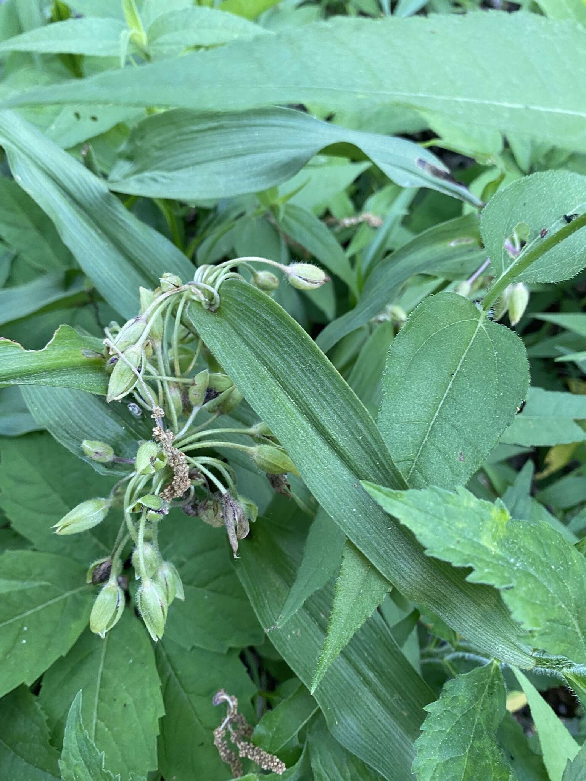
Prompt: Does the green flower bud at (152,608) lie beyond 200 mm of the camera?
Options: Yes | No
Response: No

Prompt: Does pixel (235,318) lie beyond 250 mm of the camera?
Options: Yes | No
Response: No

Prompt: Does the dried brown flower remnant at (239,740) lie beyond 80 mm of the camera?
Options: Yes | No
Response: Yes

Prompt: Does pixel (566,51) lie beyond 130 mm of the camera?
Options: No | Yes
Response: No

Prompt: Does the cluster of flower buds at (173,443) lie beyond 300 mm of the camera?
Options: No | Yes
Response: No

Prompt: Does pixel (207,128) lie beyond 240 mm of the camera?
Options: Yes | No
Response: No

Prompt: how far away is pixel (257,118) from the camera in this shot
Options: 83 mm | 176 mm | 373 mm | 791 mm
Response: 176 mm

